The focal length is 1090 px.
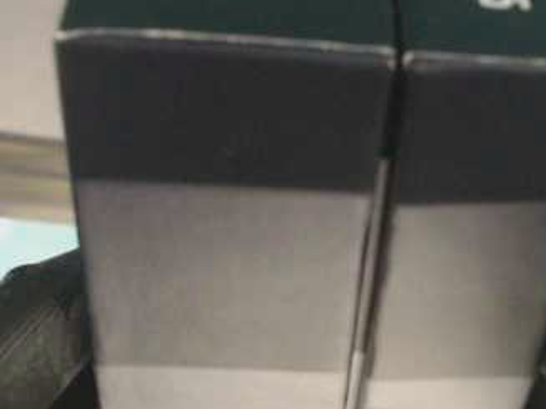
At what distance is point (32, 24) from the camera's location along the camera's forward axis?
0.299m

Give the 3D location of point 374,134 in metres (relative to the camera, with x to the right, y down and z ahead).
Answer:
(0.008, -0.006, 0.086)

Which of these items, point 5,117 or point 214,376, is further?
point 5,117

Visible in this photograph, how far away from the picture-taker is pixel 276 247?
0.097 metres

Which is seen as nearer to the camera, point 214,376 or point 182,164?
point 182,164

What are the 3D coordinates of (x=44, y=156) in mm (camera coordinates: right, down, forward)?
(-67, -14, 319)

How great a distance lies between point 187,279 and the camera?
0.100 m

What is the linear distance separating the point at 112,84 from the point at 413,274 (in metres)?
0.034

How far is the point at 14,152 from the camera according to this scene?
319mm

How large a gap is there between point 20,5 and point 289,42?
0.230 m

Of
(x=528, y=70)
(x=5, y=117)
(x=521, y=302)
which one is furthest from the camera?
(x=5, y=117)

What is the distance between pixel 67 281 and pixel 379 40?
57 mm

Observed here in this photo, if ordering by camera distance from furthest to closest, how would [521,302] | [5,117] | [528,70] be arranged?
[5,117] > [521,302] > [528,70]

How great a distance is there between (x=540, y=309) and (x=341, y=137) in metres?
0.034

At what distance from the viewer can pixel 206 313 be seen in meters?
0.104

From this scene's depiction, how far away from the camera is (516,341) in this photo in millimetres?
108

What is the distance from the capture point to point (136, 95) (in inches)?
3.29

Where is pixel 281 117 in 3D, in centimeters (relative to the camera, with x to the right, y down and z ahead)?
(0.1, -0.7, 8.5)

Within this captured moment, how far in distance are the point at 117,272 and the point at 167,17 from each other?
0.028m

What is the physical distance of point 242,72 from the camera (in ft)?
0.269

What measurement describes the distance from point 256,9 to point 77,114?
0.053 ft

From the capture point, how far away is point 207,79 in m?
0.082

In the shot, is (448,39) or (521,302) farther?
(521,302)
